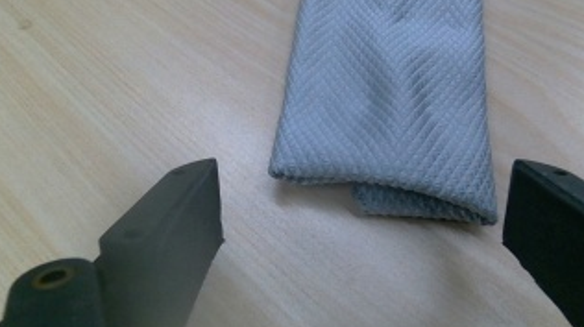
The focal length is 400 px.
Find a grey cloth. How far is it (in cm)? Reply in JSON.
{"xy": [383, 124], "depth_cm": 12.9}
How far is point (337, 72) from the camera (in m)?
0.148
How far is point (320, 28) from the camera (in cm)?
15.9
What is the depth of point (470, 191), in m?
0.118
